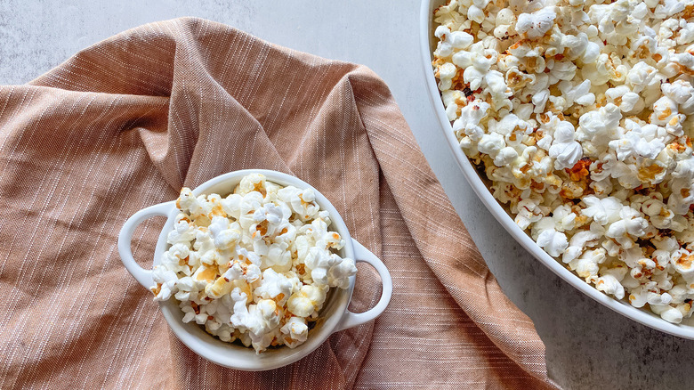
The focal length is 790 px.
the bowl handle at 384,294 camera distance (m):
0.492
the surface at 71,137 z distance from camera (m):
0.553
farther from viewpoint the surface at 331,174 vs the small white bowl at 236,351:
surface at 331,174
the surface at 288,111 vs the surface at 601,73 farther:
surface at 288,111
